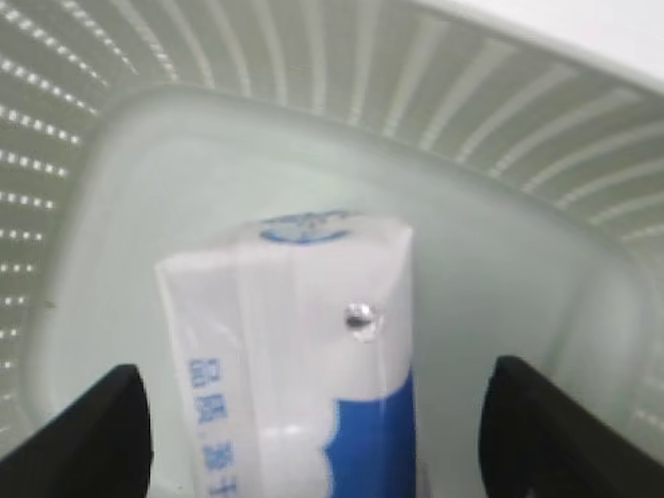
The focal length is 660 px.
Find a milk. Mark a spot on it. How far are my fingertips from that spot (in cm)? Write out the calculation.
Where the fingertips would meet: pixel (318, 414), depth ≈ 12.1 cm
Milk: pixel (297, 383), depth ≈ 9.0 cm
Forward = object depth − fingertip depth = 9.0 − 12.1 = -3.1 cm
Right of the fingertips ≈ -0.3 cm
Down from the fingertips ≈ -1.1 cm
Distance = √(forward² + right² + down²) = √((-3.1)² + (-0.3)² + (-1.1)²) = 3.3 cm
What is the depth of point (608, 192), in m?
0.163
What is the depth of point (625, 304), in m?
0.187
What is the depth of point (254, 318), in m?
0.090
